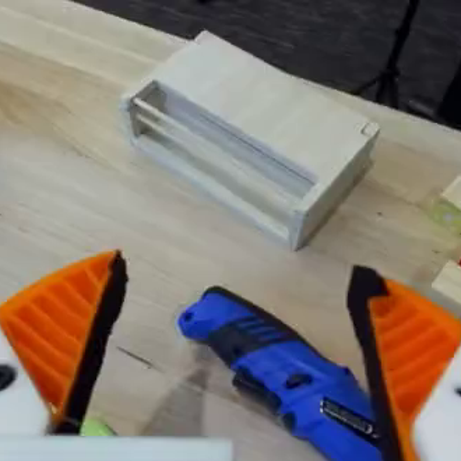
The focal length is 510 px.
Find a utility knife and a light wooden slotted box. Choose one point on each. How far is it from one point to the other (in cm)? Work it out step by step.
Utility knife: pixel (282, 377), depth ≈ 32.0 cm
Light wooden slotted box: pixel (247, 133), depth ≈ 40.0 cm
Offset in the image plane ≈ 17.1 cm
Depth offset = 40.0 - 32.0 = 8.0 cm
Straight-line distance = √(offset in the image plane² + depth offset²) = √(17.1² + 8.0²) = 18.9 cm
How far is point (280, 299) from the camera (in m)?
0.39
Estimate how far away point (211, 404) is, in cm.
34.8
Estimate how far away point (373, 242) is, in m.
0.41
